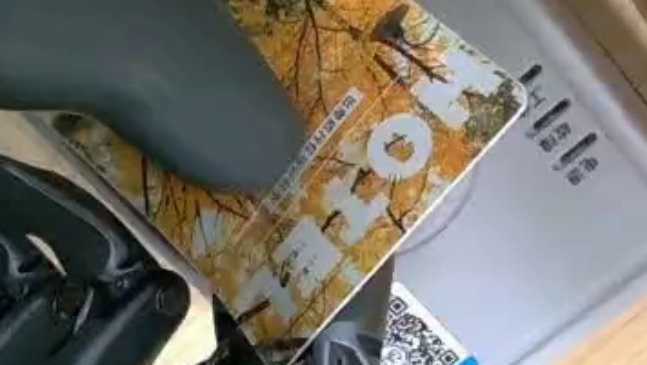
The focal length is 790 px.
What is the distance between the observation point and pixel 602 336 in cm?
17.2

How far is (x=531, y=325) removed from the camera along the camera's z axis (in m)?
0.154

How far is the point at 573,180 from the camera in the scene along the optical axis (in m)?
0.145

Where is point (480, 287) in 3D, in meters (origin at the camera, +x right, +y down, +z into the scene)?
(0.030, 0.021, 0.153)

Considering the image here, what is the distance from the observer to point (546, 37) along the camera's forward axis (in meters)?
0.137

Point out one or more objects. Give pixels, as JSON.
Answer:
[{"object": "card", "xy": [368, 158]}]

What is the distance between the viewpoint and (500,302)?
15.3cm

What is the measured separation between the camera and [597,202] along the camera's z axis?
0.145 meters

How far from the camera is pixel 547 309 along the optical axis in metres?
0.153

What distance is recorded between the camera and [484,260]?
0.495 ft
